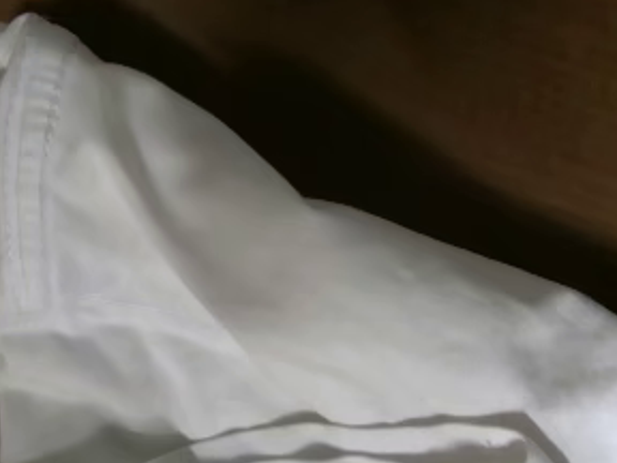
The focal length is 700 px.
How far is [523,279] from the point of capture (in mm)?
163

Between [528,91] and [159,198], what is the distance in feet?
0.308

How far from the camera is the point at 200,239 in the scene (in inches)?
6.38

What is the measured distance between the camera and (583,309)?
162 mm

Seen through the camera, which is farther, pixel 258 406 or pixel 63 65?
pixel 258 406

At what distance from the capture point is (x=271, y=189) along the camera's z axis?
0.532 feet

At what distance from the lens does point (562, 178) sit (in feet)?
0.588

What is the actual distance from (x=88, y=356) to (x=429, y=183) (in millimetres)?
95

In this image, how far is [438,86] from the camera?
173 millimetres

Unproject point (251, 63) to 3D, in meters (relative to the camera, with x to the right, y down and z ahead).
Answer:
(-0.013, -0.040, 0.169)

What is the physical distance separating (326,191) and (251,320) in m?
0.038

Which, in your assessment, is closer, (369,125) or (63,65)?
(63,65)

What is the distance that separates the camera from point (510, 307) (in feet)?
0.524

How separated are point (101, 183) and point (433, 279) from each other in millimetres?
79

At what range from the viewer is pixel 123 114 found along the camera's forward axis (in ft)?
0.518

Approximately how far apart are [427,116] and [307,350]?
0.212ft

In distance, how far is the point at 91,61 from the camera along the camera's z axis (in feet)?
0.511

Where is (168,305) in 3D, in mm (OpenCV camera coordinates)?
(-33, 18, 165)

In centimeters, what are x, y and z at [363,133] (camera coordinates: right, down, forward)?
(1.4, -2.4, 17.4)

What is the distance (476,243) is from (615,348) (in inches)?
1.68

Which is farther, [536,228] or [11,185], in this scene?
[536,228]
